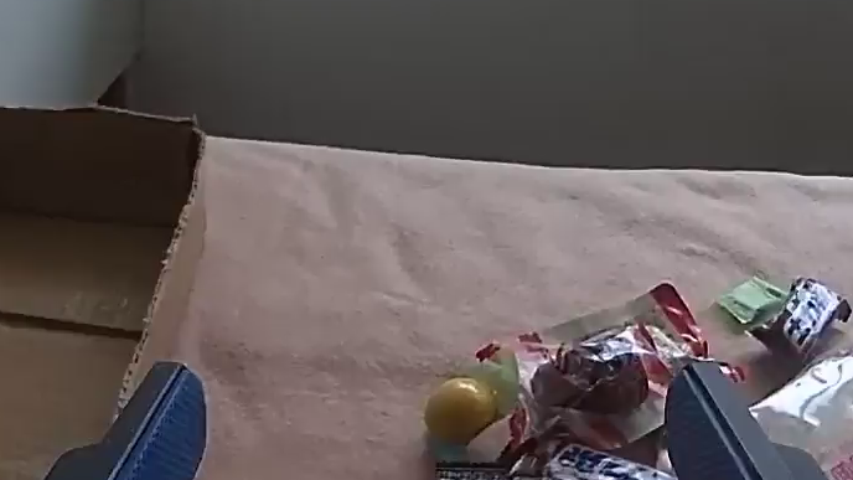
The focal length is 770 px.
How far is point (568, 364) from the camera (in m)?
0.294
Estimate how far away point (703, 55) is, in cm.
86.0
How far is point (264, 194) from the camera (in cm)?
41.9
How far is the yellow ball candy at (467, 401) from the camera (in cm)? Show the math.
True span ≈ 3.0 cm
Edges: (429, 433), (488, 384)
Apparent span = √((488 - 429)² + (433 - 384)²) = 77 px
Distance from the camera = focal length × true span / apparent span = 770 × 3.0 / 77 = 30.0 cm
